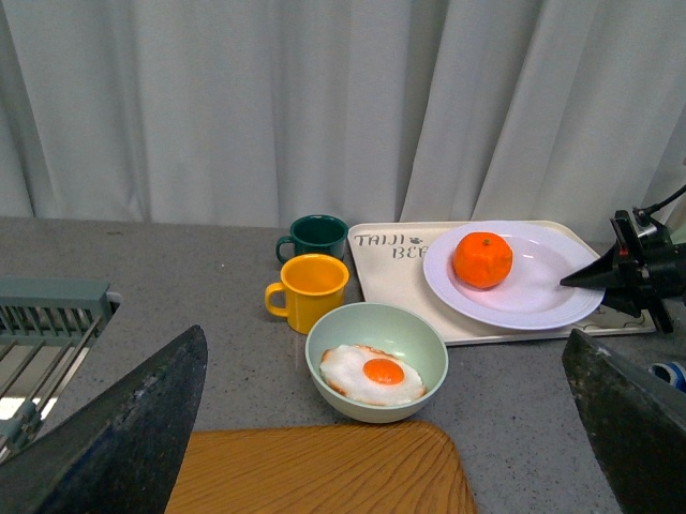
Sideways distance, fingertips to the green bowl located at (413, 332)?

64 mm right

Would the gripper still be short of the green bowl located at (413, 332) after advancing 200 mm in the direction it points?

Yes

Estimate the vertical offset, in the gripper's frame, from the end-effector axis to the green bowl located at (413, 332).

218 mm down

